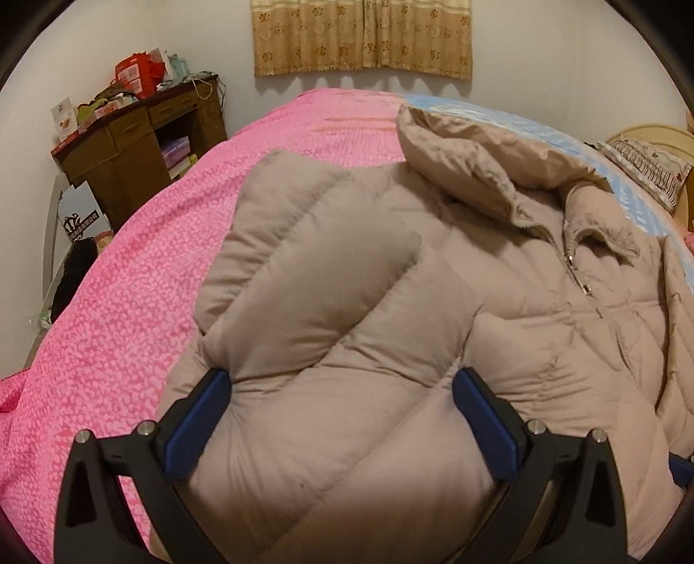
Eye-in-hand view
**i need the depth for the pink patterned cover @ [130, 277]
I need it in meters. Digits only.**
0.159

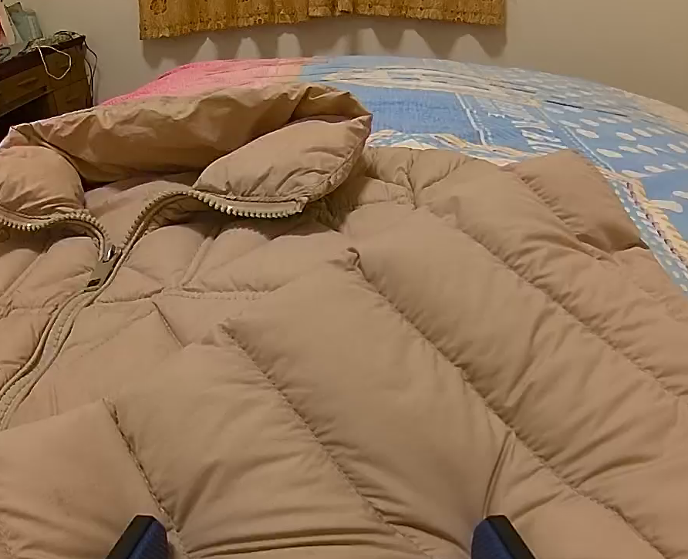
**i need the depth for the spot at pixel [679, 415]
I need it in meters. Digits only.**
0.101

